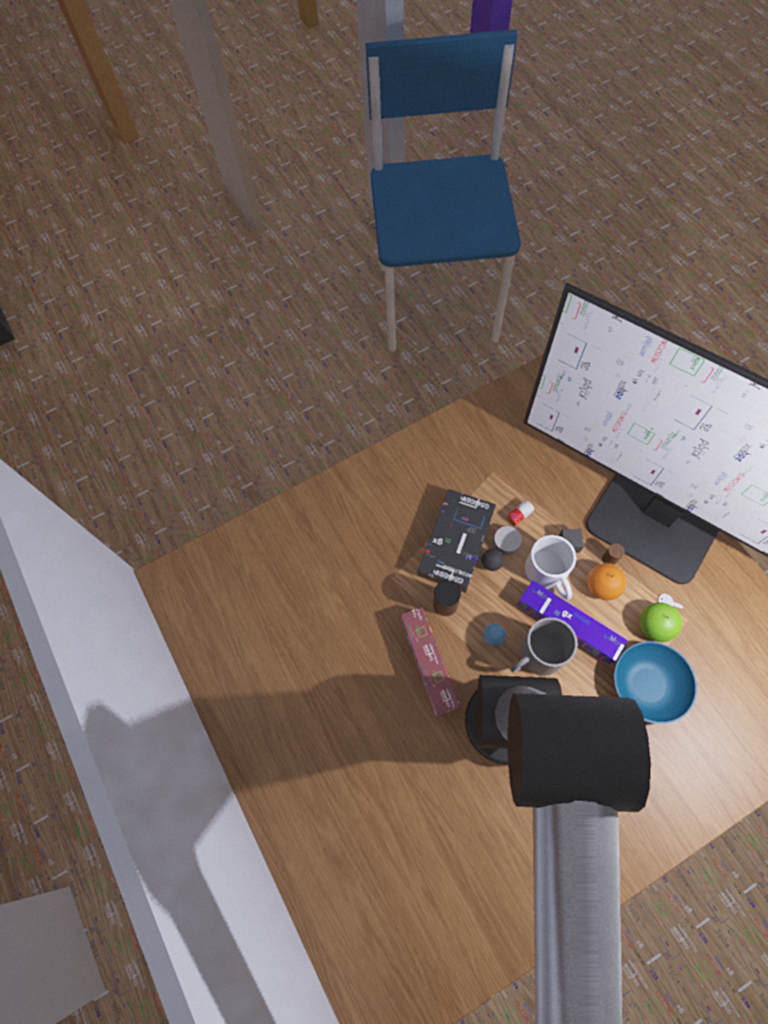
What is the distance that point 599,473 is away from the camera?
4.484 ft

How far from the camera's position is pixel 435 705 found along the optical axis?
1164mm

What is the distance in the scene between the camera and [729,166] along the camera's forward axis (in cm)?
278.8

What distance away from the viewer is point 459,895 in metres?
1.089

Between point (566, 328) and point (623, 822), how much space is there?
80.4 cm

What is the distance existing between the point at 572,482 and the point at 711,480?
0.304 m

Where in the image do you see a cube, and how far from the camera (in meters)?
[573,538], 1.276 meters

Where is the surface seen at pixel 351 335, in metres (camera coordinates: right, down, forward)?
(-0.121, -0.657, 2.526)

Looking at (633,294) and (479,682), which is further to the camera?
(633,294)

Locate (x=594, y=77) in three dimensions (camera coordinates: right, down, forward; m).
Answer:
(0.938, -1.936, 3.021)

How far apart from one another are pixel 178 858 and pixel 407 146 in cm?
291.0

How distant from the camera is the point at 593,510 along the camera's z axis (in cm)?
132.6

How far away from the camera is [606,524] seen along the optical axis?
1313 mm

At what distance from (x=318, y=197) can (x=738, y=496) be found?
7.517 ft

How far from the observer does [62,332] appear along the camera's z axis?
2577mm

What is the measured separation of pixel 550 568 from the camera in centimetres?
128.9

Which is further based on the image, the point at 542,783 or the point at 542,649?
the point at 542,649

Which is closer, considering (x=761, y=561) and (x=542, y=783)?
(x=542, y=783)

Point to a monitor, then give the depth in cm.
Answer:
(656,433), 108.5 cm
